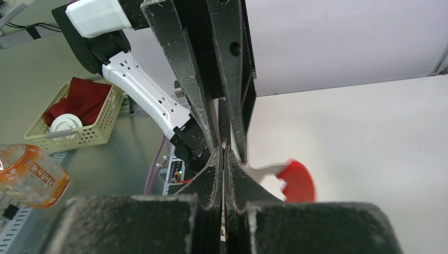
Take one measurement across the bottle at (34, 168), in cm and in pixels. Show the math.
Physical size ~ 14.7 cm
Edge pixels: (34, 145), (34, 207)
Size in the image = 207 - 145 = 62 px
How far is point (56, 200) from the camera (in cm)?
54.9
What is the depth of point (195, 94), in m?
0.16
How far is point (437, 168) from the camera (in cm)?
48.4
